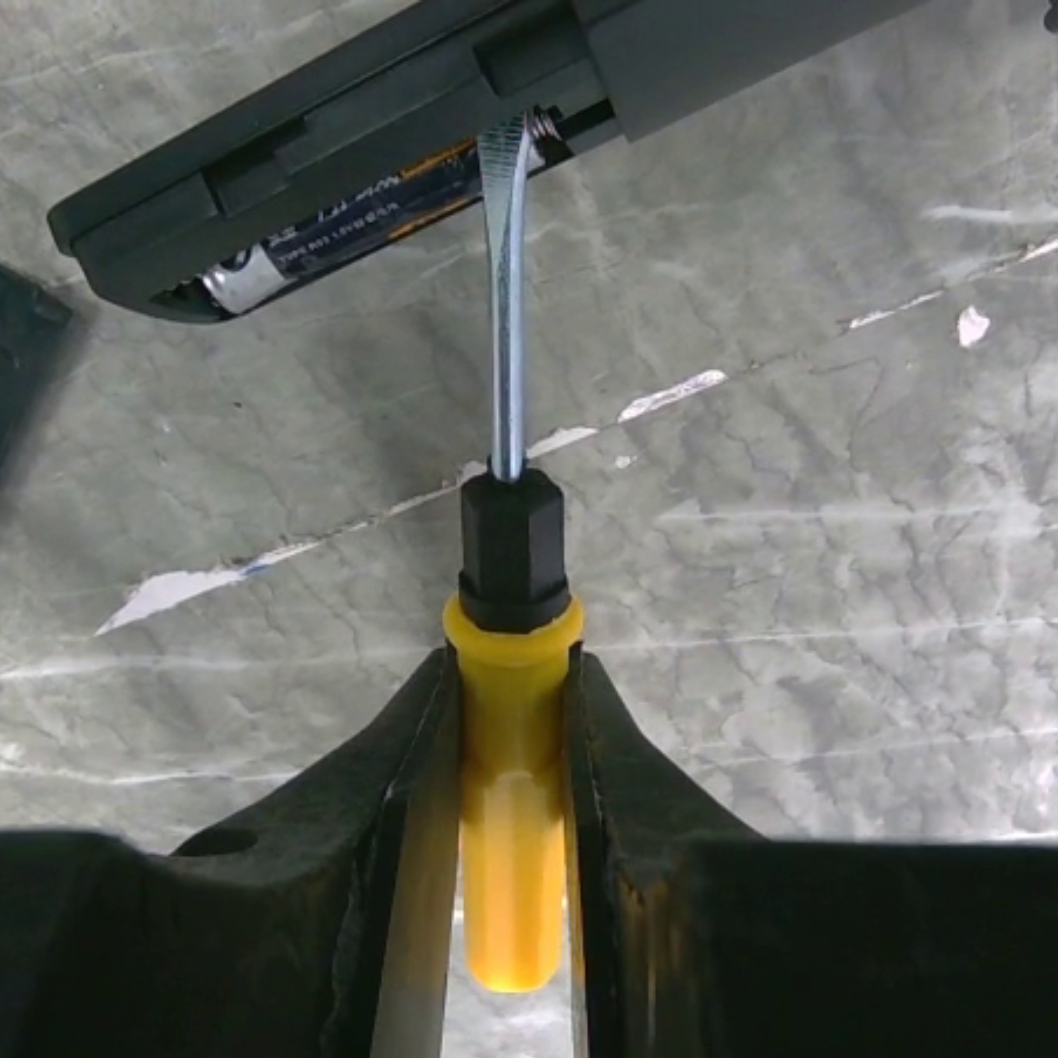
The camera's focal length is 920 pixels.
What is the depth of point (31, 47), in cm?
10.7
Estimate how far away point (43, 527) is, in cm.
14.2
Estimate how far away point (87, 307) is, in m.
0.125
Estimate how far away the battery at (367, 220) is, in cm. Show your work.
True span ~ 3.2 cm
Edges: (211, 299), (479, 165)
Span in the image = sqrt((479 - 211)**2 + (299 - 165)**2) = 300 px
Distance = focal length * true span / span in the image = 920 * 3.2 / 300 = 9.8 cm
